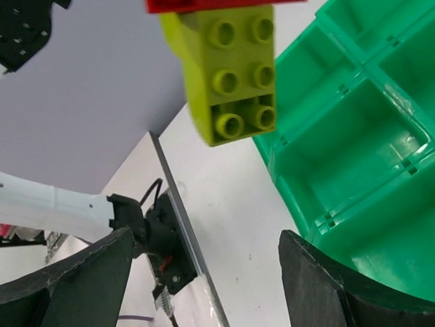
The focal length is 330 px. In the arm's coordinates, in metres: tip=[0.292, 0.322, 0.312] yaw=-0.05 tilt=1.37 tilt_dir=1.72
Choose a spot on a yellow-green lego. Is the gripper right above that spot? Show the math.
Yellow-green lego: at (231, 73)
Going straight down, the gripper lands at: (402, 293)
Gap right in the image: about 0.044 m (as if seen from straight overhead; perspective puts the point's pixel left of the landing spot)
Gap up in the image: about 0.044 m
Image right, in the arm's axes = (cos(yaw), sin(yaw)) = (cos(-0.05), sin(-0.05)) = (0.999, -0.050)
Image up, in the arm's axes = (-sin(yaw), cos(yaw)) = (0.050, 0.999)
Move = gap right * image right + gap up * image up = 0.044 * (0.999, -0.050) + 0.044 * (0.050, 0.999) = (0.046, 0.042) m
Goal = tip + move = (0.292, 0.322) + (0.046, 0.042) = (0.338, 0.364) m
Length of the move = sqrt(0.046^2 + 0.042^2) = 0.062 m
Lined up (within 0.02 m)? 0.062 >= 0.02, so no
